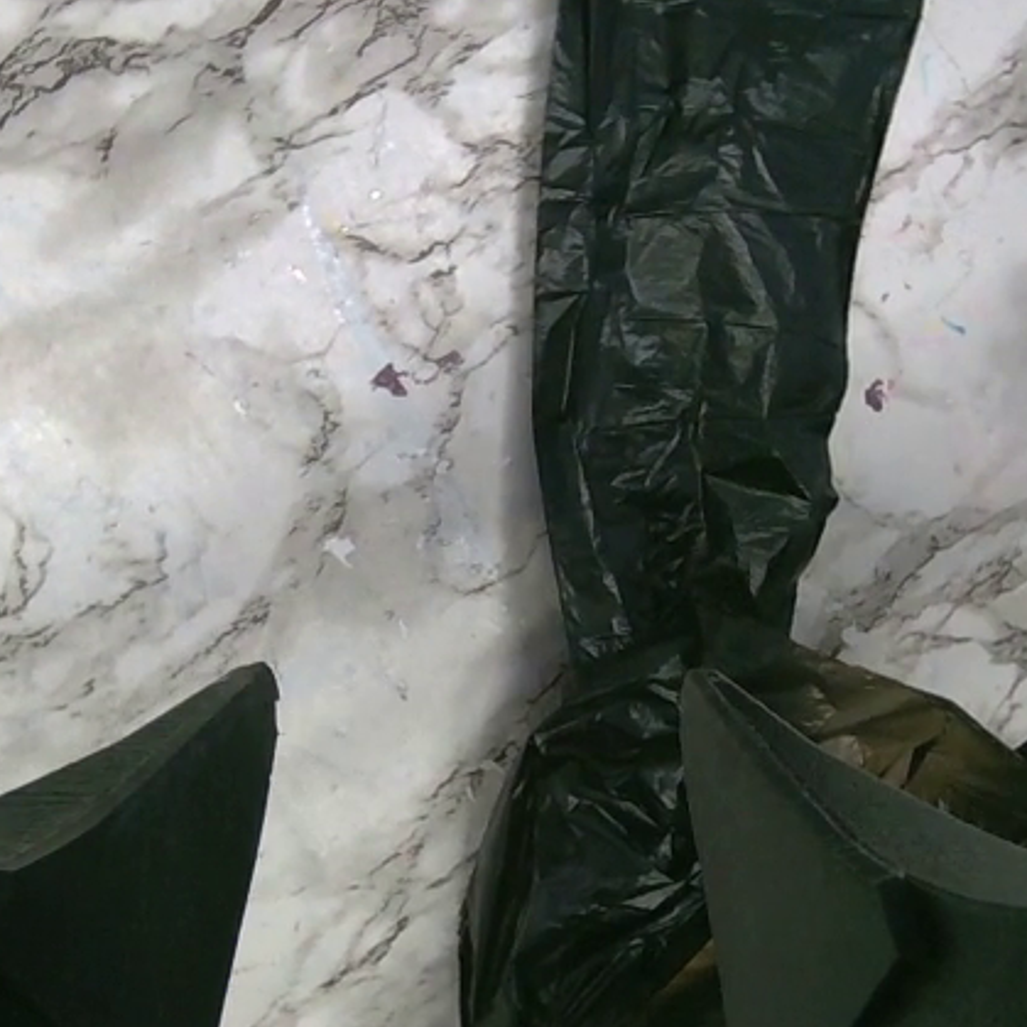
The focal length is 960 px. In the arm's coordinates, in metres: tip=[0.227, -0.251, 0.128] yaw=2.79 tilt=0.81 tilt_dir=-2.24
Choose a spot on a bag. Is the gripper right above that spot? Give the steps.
Bag: at (709, 337)
Going straight down, the gripper lands at: (358, 591)
Error right in the picture ≈ 0.100 m
Error up in the picture ≈ 0.070 m
Picture right, in the arm's axes = (cos(yaw), sin(yaw)) = (cos(2.79), sin(2.79)) = (-0.939, 0.344)
Picture up, in the arm's axes = (-sin(yaw), cos(yaw)) = (-0.344, -0.939)
Move = error right × picture right + error up × picture up = 0.100 × (-0.939, 0.344) + 0.070 × (-0.344, -0.939) = (-0.118, -0.031) m
New position = tip + move = (0.227, -0.251) + (-0.118, -0.031) = (0.109, -0.282) m
Length of the move = √((-0.118)² + (-0.031)²) = 0.122 m
Lined up (within 0.02 m)? 0.122 ≥ 0.02, so no
